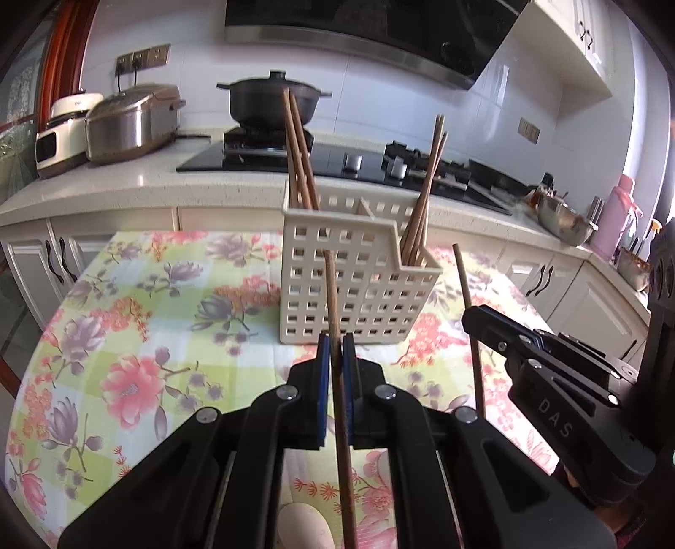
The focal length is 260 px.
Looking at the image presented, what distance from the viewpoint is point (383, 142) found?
90.6cm

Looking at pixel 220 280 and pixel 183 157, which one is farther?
pixel 183 157

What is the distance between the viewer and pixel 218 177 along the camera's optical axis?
378mm

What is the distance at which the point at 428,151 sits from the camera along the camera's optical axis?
3.115 feet

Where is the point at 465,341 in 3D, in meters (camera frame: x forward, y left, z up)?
(0.309, -0.171, -0.083)

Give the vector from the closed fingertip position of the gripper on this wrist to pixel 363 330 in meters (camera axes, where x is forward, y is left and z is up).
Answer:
(0.131, -0.028, -0.019)

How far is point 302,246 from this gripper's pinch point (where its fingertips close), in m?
0.09

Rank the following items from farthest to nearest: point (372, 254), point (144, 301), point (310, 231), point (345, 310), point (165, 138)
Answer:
point (165, 138)
point (144, 301)
point (345, 310)
point (372, 254)
point (310, 231)

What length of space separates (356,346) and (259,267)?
0.593 feet

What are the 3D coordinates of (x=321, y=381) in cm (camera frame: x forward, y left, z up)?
(8.2, 0.5, -3.4)

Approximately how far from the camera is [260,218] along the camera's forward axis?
420 mm

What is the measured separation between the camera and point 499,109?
0.83 metres

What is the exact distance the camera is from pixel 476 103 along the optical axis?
821 millimetres

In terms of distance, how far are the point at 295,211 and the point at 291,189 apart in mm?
64

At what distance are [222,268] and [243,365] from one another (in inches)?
6.46

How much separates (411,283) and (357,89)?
86.8cm

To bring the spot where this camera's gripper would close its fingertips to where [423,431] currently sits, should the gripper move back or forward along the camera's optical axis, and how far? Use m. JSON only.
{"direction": "back", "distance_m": 0.074}

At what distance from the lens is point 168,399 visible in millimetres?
179

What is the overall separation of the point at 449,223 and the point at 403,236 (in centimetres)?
26.2

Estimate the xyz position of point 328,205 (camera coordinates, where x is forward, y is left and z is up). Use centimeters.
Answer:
(25.3, 0.8, 7.2)

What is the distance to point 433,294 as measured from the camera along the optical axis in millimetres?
380

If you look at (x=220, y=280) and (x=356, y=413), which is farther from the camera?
(x=220, y=280)

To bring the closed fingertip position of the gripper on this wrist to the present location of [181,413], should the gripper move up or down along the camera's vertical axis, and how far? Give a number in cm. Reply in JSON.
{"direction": "down", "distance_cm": 8.2}

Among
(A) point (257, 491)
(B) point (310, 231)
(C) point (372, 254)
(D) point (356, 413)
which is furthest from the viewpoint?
(C) point (372, 254)

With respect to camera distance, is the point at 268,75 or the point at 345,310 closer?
the point at 345,310

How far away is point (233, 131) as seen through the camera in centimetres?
50.0

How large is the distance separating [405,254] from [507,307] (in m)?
0.28
